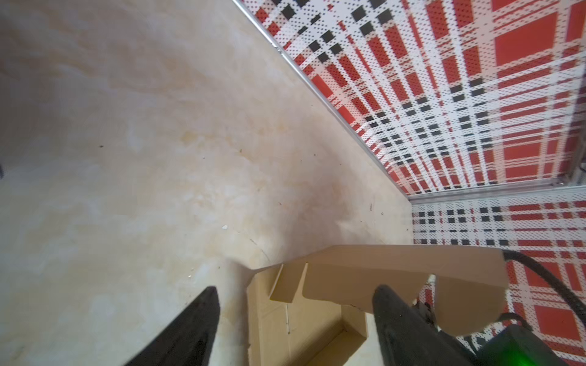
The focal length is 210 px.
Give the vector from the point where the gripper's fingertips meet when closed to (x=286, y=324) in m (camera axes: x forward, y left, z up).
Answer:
(0.215, 0.015, -0.150)

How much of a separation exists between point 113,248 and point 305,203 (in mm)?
270

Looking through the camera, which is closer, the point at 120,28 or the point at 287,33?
the point at 120,28

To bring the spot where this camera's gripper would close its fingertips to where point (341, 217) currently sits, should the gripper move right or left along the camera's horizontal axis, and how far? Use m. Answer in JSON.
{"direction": "right", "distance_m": 0.101}

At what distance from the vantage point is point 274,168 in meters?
0.342

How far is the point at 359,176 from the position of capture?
1.848ft

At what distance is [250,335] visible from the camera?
26.5 centimetres

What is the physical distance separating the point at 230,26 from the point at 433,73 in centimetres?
41.4

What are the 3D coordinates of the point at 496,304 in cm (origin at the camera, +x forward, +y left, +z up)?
(16.8, -16.2, -9.5)

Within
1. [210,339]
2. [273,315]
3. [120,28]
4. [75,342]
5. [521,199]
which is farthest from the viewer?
[521,199]

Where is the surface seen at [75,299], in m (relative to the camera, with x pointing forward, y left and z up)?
(0.164, 0.178, -0.089)

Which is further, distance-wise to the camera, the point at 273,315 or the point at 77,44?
the point at 273,315

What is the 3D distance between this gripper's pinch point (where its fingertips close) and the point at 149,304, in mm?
184

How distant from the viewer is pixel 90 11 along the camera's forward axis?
19.9 cm

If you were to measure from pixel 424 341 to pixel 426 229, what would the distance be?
37.75 inches

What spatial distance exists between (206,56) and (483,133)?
0.691m

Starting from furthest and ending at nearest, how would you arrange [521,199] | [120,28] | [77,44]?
1. [521,199]
2. [120,28]
3. [77,44]

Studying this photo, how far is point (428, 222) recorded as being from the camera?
2.854 ft

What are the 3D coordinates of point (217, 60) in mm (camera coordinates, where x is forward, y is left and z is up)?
(294, 114, 160)

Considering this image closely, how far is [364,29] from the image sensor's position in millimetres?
390

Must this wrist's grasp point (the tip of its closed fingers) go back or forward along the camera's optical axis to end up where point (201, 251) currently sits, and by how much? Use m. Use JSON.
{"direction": "forward", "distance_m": 0.144}

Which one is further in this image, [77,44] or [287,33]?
[287,33]

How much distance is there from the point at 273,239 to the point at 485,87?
1.759ft

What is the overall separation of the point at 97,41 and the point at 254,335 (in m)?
0.350

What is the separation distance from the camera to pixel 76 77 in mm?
185

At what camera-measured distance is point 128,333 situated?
183 mm

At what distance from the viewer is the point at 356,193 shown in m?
0.537
